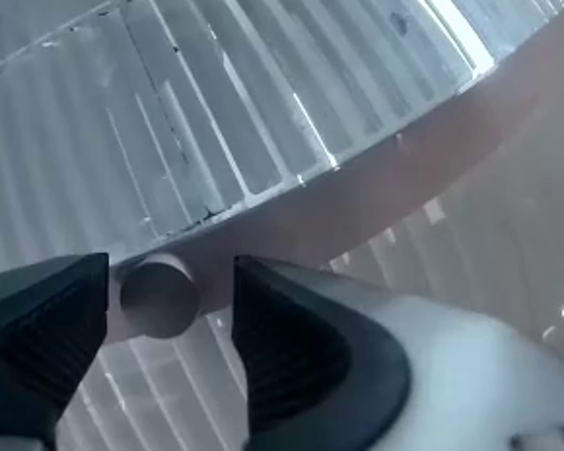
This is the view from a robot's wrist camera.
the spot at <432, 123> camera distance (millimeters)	131
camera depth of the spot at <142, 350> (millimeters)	153
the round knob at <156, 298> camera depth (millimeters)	104
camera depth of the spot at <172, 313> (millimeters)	106
